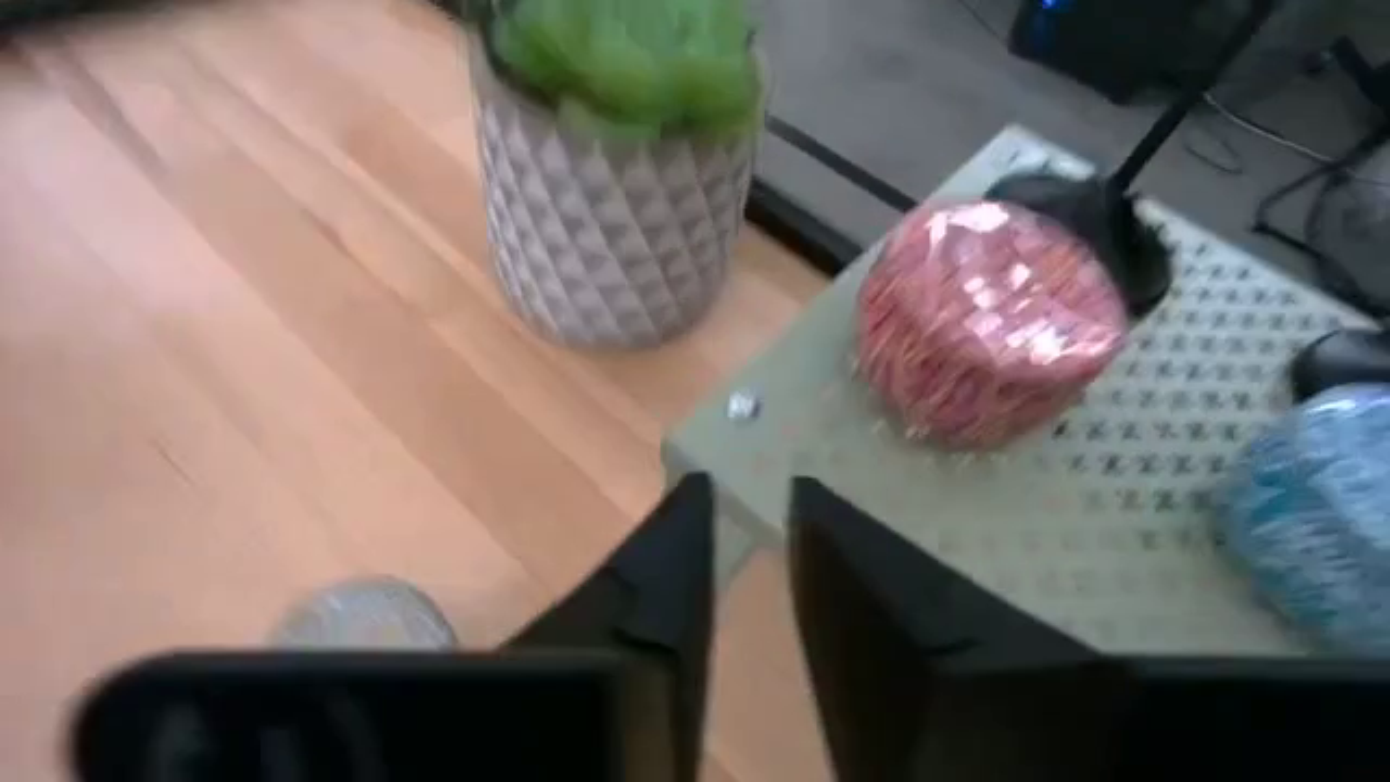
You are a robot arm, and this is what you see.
how wide is the pink speckled round candle, more than 0.03 metres?
(1) No
(2) Yes
(2) Yes
Tell me the distance between the camera and the green succulent.
(1) 0.117 metres
(2) 0.244 metres
(2) 0.244 metres
